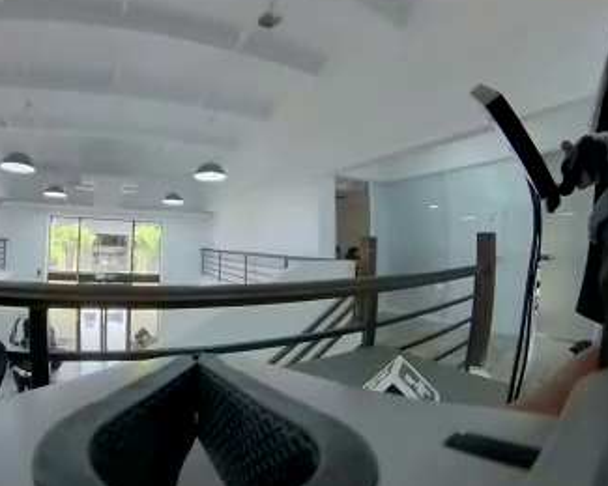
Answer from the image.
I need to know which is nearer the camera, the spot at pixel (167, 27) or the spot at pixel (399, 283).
The spot at pixel (399, 283) is closest.
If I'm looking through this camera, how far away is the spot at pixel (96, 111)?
Roughly 4.04 m from the viewpoint.
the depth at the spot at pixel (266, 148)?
Estimated at 5.50 m.
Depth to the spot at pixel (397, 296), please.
Looks like 6.00 m.
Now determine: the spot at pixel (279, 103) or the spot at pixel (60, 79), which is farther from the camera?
I'd go with the spot at pixel (279, 103).
